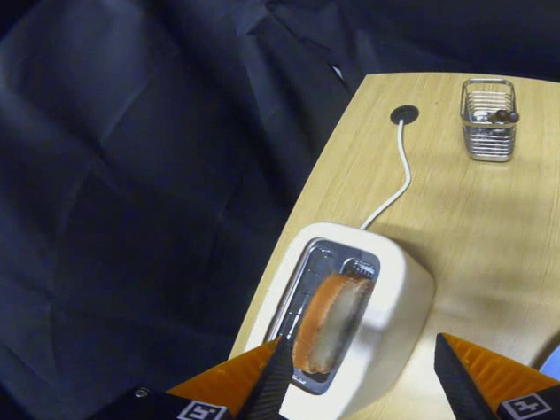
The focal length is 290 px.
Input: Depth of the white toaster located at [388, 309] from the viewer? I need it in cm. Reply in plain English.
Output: Looking through the camera, the white toaster located at [388, 309] is about 20.9 cm away.
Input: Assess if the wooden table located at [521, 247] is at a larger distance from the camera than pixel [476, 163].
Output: no
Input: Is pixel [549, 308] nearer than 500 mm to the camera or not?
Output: yes
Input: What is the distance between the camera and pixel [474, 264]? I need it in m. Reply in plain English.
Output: In this image, the depth of pixel [474, 264] is roughly 0.307 m.
